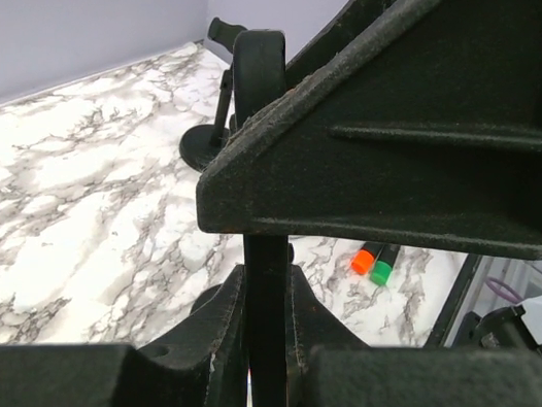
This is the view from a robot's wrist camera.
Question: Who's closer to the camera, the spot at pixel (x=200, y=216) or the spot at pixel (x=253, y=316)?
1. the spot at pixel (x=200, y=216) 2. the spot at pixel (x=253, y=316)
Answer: 1

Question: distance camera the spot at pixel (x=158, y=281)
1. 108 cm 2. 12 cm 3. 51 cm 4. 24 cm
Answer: 3

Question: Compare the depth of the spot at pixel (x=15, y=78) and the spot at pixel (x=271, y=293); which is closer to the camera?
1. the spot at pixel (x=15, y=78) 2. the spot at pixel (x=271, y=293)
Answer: 2

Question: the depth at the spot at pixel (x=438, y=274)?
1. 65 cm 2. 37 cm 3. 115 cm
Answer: 1

